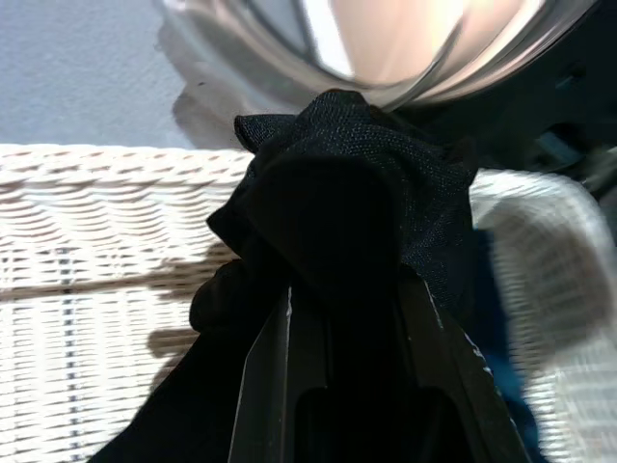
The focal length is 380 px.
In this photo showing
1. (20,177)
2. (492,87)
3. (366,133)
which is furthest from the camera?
(492,87)

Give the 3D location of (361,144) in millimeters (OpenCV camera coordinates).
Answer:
(13, -21, 87)

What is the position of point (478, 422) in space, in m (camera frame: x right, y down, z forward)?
(0.028, 0.030, 0.060)

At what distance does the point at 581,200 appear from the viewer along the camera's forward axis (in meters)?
0.258

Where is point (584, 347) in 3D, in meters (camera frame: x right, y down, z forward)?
(0.196, 0.079, 0.262)

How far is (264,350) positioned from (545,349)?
0.904 feet

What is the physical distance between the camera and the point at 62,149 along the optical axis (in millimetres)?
160

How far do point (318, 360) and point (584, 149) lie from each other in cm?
22.8

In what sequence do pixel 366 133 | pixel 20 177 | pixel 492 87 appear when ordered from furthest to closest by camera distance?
1. pixel 492 87
2. pixel 20 177
3. pixel 366 133

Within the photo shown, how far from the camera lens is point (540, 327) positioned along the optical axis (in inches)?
10.92

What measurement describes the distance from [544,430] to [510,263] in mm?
119

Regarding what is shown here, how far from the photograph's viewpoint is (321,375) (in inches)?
2.75

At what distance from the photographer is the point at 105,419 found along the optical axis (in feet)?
0.591

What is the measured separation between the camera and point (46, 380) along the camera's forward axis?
0.177m

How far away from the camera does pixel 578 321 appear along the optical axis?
26.4 cm

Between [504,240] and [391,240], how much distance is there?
223 millimetres

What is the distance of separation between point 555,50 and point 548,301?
0.176m

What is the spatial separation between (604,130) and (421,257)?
0.559 ft

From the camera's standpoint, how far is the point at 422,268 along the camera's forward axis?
112 mm

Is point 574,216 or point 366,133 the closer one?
point 366,133

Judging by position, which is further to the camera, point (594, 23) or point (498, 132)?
point (498, 132)

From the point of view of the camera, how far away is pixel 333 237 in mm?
86

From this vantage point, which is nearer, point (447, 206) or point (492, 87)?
point (447, 206)
